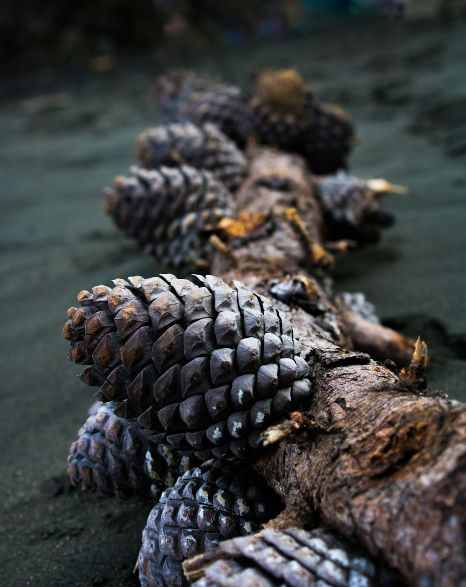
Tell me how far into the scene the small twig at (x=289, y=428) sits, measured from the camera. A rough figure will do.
0.34m

